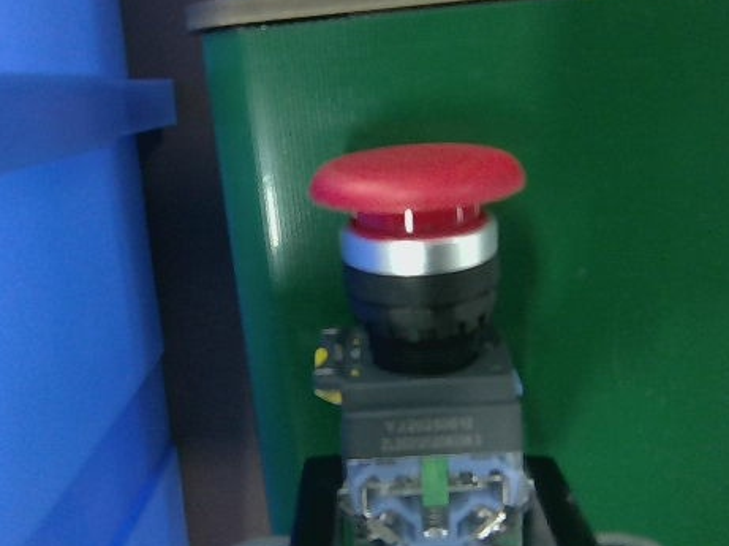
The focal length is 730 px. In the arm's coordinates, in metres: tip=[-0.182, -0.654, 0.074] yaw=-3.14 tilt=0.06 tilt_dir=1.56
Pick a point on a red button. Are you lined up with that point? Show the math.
Red button: pixel (421, 190)
Spot straight below the gripper: (428, 503)
Error right in the image ~ -0.002 m
Error up in the image ~ 0.071 m
Image right, in the arm's axes = (cos(yaw), sin(yaw)) = (cos(-3.14), sin(-3.14)) = (-1.000, -0.002)
Image up, in the arm's axes = (-sin(yaw), cos(yaw)) = (0.002, -1.000)
Move = error right * image right + error up * image up = -0.002 * (-1.000, -0.002) + 0.071 * (0.002, -1.000) = (0.002, -0.071) m
New position = tip + move = (-0.182, -0.654) + (0.002, -0.071) = (-0.180, -0.725) m
Distance to move = sqrt(0.002**2 + (-0.071)**2) = 0.071 m
Lined up (within 0.02 m)? 0.071 >= 0.02, so no
